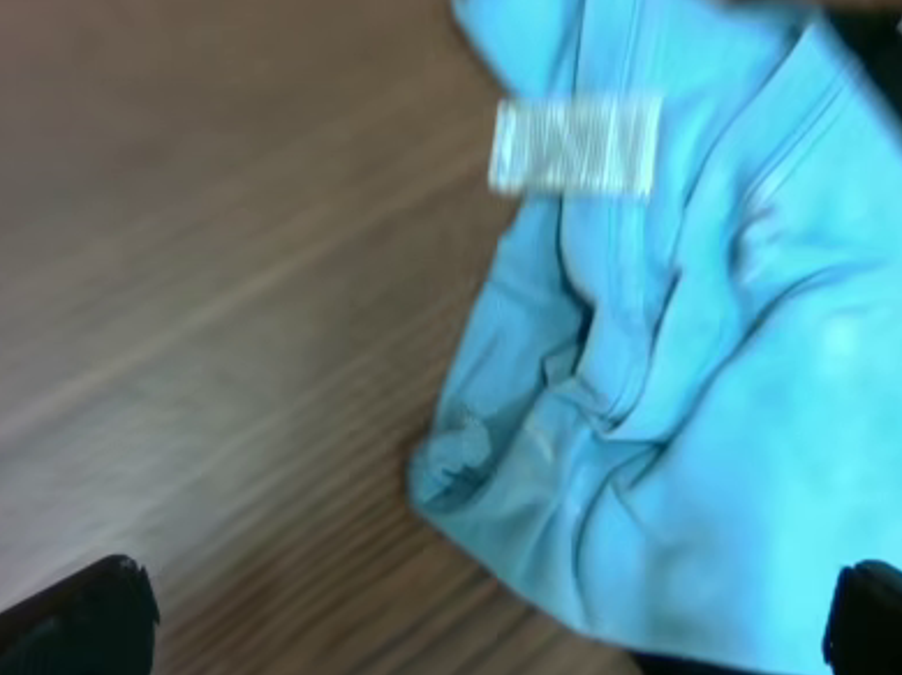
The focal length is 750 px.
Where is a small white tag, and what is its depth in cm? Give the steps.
Location: (572, 144)
Edges: (494, 142), (656, 147)
Apparent size = √((656 − 494)² + (147 − 142)²) = 162 px
True size ≈ 4.6 cm
Depth = focal length × true size / apparent size = 750 × 4.6 / 162 = 21.3 cm
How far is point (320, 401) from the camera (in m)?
0.187
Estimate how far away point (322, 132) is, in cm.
20.3
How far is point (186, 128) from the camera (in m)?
0.194
